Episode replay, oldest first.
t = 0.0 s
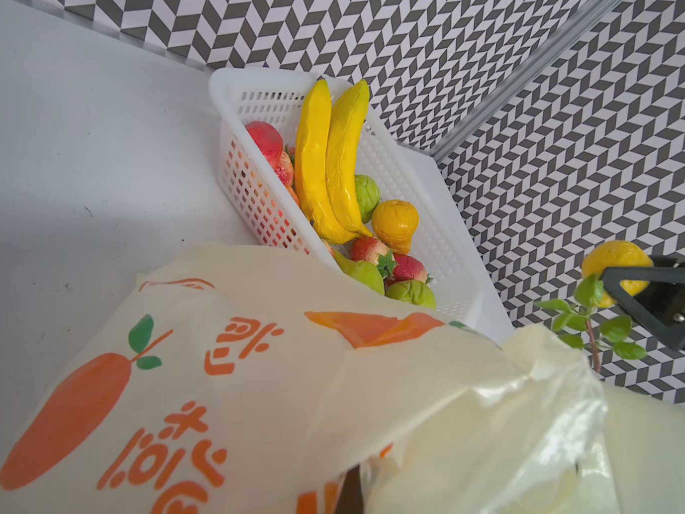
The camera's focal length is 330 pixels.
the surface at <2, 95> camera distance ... 313 millimetres
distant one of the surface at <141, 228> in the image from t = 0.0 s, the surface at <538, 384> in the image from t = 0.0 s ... the surface at <141, 228> in the image from t = 0.0 s
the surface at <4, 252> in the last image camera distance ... 256 millimetres
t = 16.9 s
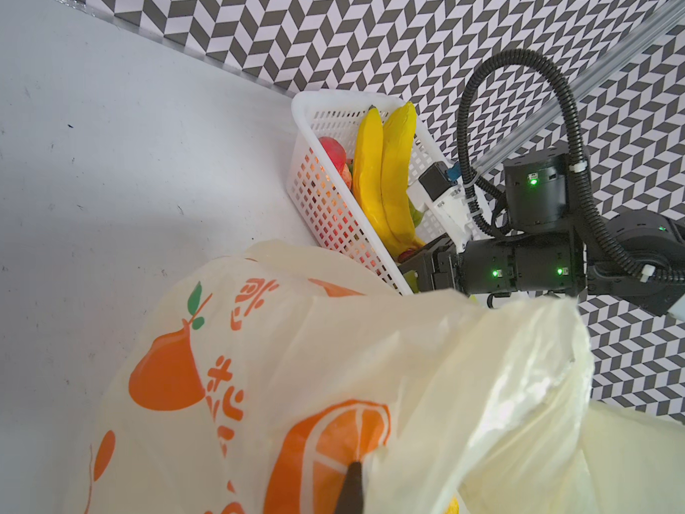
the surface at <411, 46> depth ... 571 millimetres
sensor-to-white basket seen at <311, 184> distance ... 386 millimetres
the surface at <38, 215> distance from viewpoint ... 277 millimetres
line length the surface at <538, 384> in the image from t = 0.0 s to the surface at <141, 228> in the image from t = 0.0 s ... 346 millimetres
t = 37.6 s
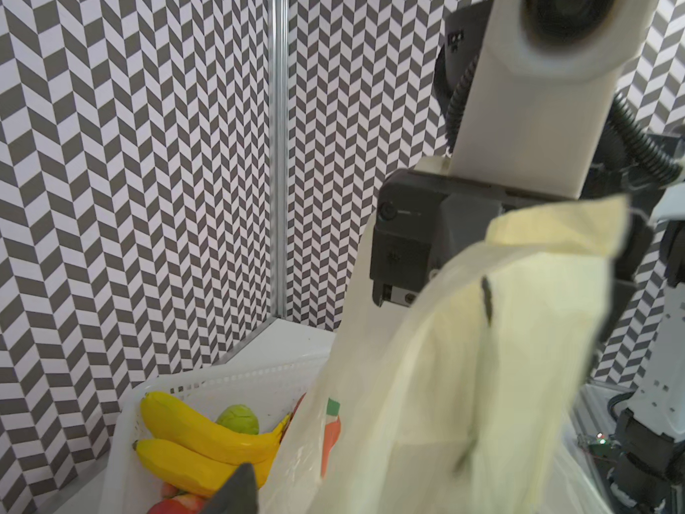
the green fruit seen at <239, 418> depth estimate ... 469 millimetres
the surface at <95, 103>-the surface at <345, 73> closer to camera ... the surface at <95, 103>
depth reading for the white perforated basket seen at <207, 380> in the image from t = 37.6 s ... 501 millimetres
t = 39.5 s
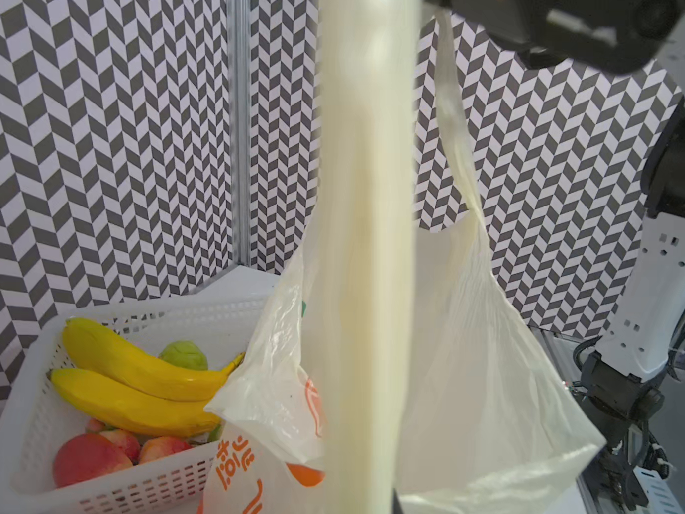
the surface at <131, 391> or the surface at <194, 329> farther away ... the surface at <194, 329>
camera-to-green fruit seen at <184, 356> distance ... 431 millimetres
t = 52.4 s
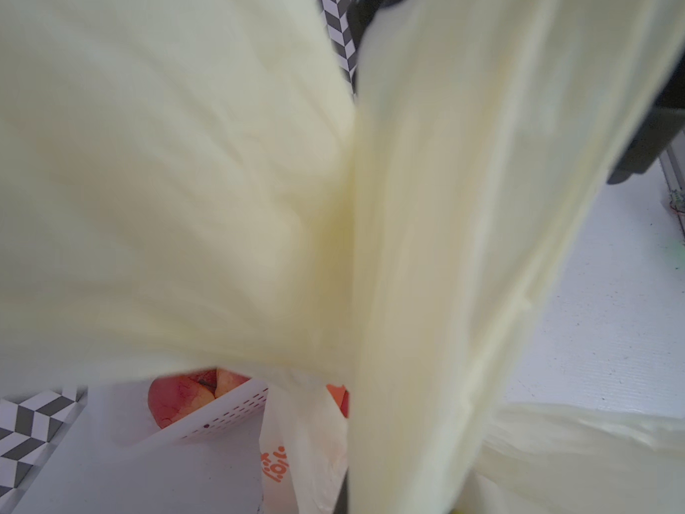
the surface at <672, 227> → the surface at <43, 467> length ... 836 millimetres
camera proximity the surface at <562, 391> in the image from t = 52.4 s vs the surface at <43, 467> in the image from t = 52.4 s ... the surface at <562, 391> in the image from t = 52.4 s
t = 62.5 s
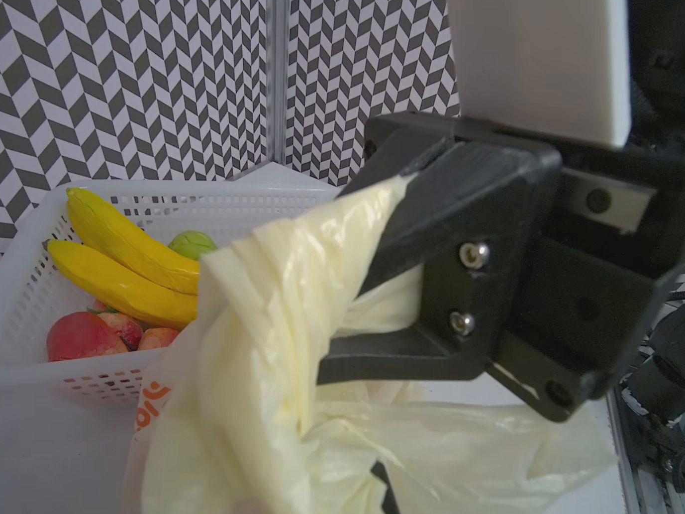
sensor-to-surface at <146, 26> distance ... 487 millimetres
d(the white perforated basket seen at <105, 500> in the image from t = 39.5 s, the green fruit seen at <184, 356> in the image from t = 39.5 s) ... 174 millimetres
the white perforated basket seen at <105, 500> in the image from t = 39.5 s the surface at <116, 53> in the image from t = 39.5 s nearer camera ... the white perforated basket seen at <105, 500> in the image from t = 39.5 s
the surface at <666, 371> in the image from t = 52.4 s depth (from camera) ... 307 millimetres
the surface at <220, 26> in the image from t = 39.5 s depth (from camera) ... 687 millimetres
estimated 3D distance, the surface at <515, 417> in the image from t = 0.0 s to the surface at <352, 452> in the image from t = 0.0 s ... 40 millimetres
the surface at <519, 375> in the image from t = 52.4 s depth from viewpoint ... 336 millimetres
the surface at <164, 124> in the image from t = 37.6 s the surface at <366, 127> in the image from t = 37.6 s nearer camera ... the surface at <164, 124> in the image from t = 37.6 s
